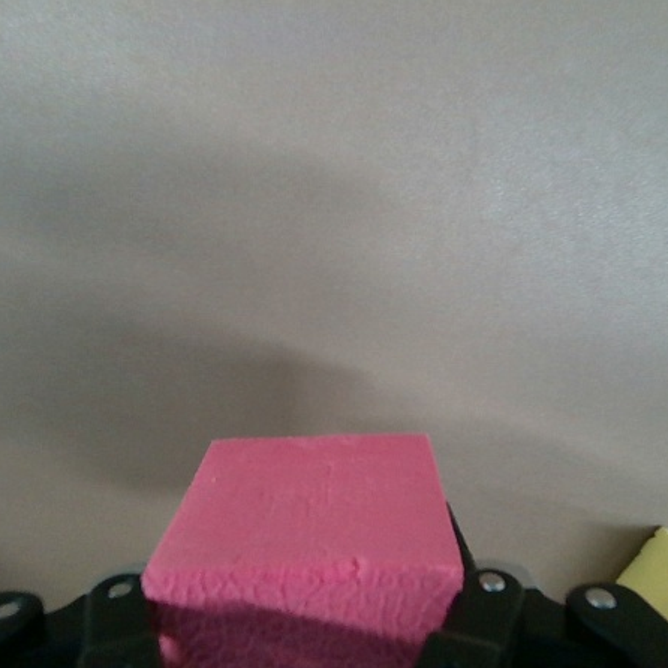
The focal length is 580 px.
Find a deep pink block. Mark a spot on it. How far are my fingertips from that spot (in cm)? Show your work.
Where the fingertips would meet: pixel (320, 523), depth ~ 16.4 cm
Deep pink block: pixel (306, 556), depth ~ 11.0 cm
Forward = object depth - fingertip depth = 11.0 - 16.4 = -5.4 cm
Right of the fingertips ~ 0.1 cm
Down from the fingertips ~ -1.3 cm
Straight-line distance = sqrt(forward**2 + right**2 + down**2) = sqrt((-5.4)**2 + 0.1**2 + (-1.3)**2) = 5.6 cm
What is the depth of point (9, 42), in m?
0.206
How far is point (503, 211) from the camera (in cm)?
21.7
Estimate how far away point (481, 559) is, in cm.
24.9
